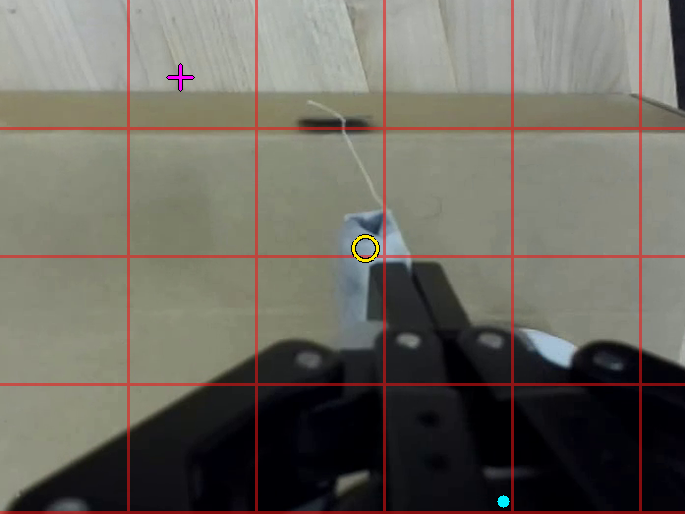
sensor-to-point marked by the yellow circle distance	18 cm
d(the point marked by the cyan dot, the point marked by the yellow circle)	9 cm
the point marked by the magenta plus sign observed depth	33 cm
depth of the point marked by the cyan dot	9 cm
